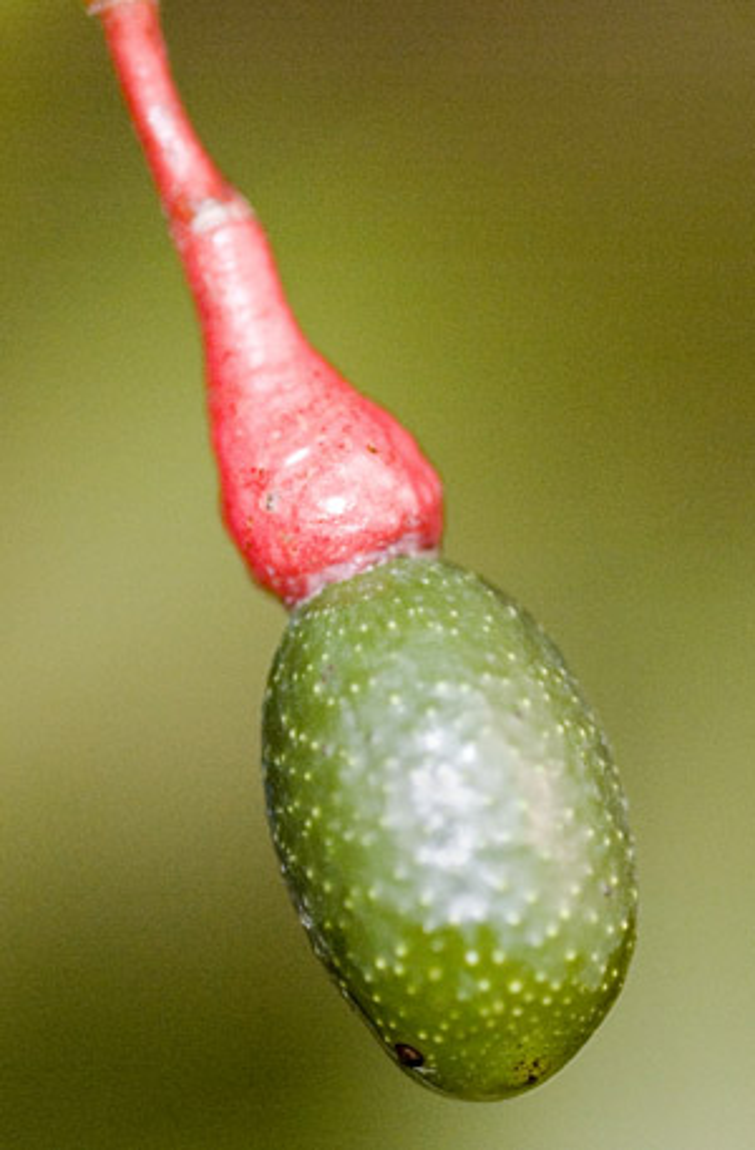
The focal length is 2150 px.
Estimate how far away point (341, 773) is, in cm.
5.4
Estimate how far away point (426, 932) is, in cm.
5.3
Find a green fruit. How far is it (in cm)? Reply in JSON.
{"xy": [451, 826], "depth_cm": 5.3}
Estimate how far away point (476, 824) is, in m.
0.053
